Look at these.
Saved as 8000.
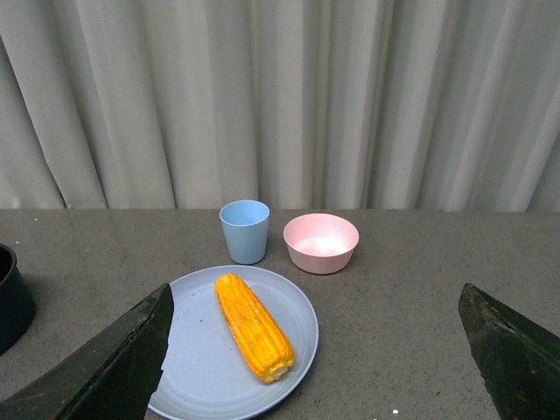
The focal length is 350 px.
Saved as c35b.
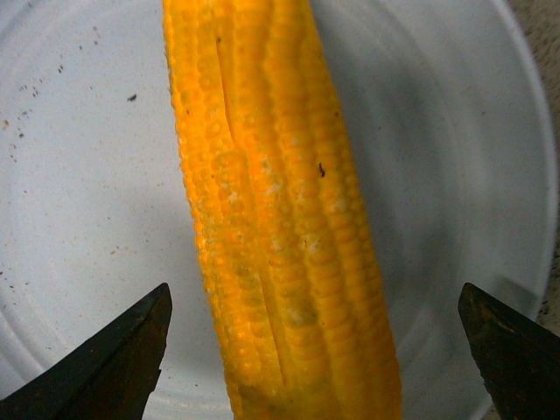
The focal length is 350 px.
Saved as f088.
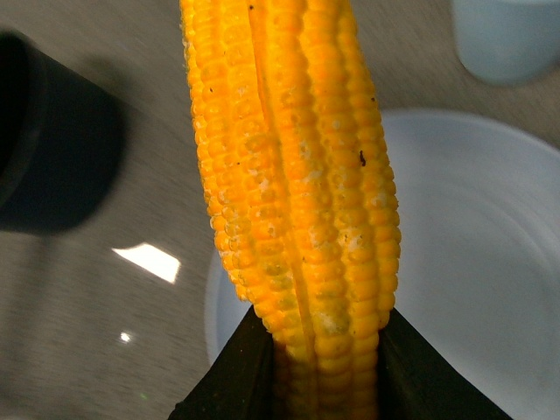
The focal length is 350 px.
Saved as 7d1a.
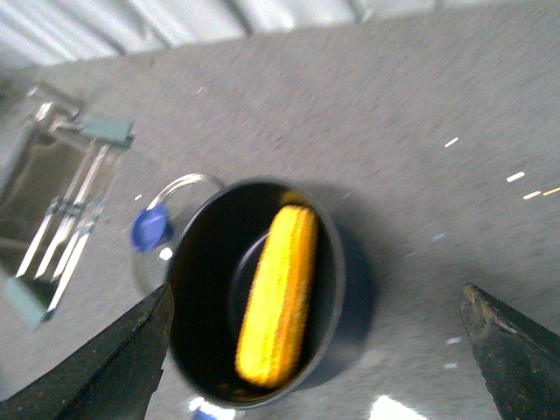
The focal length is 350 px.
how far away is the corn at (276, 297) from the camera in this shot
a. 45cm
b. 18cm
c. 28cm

c. 28cm

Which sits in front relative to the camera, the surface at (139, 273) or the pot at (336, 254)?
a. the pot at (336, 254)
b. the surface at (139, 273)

a. the pot at (336, 254)

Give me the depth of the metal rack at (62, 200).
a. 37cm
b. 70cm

b. 70cm

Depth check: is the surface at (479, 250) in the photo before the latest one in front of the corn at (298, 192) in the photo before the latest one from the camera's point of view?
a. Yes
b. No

b. No

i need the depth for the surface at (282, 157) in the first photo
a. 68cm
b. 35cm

a. 68cm

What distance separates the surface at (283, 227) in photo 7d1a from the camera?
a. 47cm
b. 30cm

b. 30cm

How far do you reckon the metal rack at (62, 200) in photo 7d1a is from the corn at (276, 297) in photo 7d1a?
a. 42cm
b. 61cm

b. 61cm

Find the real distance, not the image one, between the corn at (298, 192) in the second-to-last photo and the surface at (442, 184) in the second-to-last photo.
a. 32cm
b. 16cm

b. 16cm

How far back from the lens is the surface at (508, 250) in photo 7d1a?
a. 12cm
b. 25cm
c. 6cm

b. 25cm

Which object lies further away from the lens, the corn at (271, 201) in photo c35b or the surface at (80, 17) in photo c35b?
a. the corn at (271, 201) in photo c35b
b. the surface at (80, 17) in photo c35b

b. the surface at (80, 17) in photo c35b

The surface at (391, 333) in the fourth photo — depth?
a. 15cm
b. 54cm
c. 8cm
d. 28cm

d. 28cm

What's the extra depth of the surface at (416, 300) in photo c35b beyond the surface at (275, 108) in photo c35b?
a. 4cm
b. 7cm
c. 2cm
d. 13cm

a. 4cm

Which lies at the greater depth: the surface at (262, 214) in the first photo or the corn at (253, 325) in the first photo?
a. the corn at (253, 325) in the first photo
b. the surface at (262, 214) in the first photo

b. the surface at (262, 214) in the first photo

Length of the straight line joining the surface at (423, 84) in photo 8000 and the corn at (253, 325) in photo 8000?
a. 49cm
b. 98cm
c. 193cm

a. 49cm

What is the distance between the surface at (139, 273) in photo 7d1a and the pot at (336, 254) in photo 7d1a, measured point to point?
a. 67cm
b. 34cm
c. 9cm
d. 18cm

b. 34cm

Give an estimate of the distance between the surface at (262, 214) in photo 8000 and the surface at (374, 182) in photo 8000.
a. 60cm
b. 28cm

b. 28cm

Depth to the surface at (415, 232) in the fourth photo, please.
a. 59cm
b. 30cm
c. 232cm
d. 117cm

b. 30cm

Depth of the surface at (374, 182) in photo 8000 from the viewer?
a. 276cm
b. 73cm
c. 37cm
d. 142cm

b. 73cm

